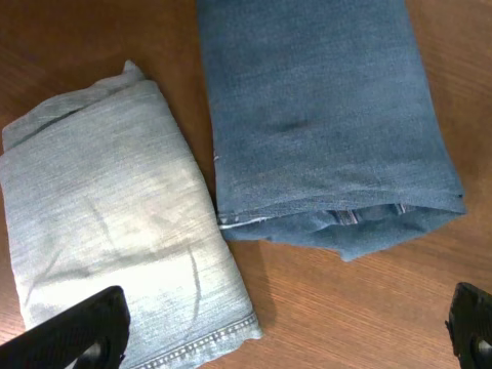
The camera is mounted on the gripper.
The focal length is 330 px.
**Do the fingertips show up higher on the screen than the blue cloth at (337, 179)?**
No.

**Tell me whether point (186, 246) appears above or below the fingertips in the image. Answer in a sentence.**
Point (186, 246) appears above the fingertips in the image.

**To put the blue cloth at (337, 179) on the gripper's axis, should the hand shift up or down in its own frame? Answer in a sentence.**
For pointing at the blue cloth at (337, 179), the required vertical shift in gripper coordinates is down.

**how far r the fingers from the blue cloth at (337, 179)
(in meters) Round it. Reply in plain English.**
Straight-line range from the fingertips to the blue cloth at (337, 179): 0.16 m.

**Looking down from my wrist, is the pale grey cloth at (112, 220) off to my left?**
yes

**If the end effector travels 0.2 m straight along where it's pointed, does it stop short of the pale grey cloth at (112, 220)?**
no

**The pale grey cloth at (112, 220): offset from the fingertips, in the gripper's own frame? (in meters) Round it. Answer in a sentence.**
The hand-frame displacement from the fingertips to the pale grey cloth at (112, 220) is 0.14 m to the left, 0.07 m down and 0.15 m forward.

